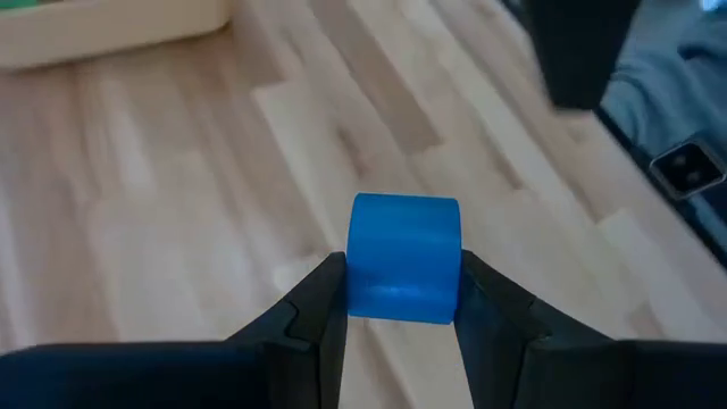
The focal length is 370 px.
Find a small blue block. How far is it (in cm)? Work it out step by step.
Position in the image: (404, 231)
Endpoints: (399, 319), (407, 197)
Size in pixels = sqrt((407 - 399)^2 + (319 - 197)^2) = 122 px
True size ≈ 3.4 cm
Depth = focal length * true size / size in pixels = 370 * 3.4 / 122 = 10.3 cm
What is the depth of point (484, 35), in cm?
39.0
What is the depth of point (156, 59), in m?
0.280
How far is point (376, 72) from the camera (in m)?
0.330
